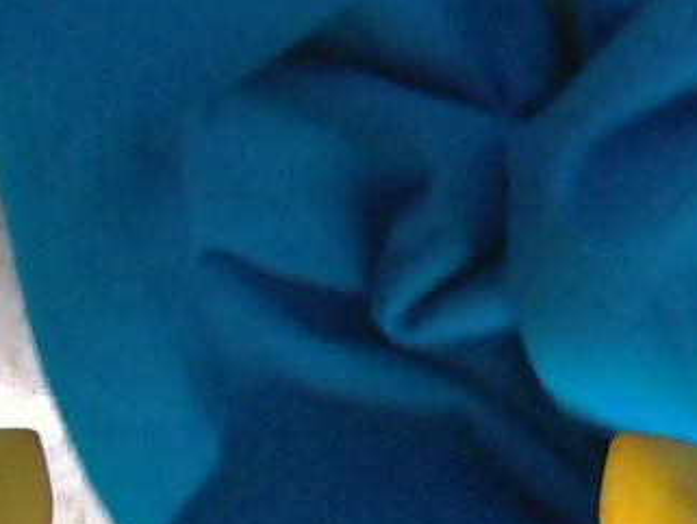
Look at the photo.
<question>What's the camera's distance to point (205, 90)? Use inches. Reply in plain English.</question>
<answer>The image puts point (205, 90) at a depth of 4 in.</answer>
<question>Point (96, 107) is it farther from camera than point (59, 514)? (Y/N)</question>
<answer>N.</answer>
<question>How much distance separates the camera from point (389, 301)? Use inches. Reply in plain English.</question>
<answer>The range from the camera to point (389, 301) is 5 in.</answer>
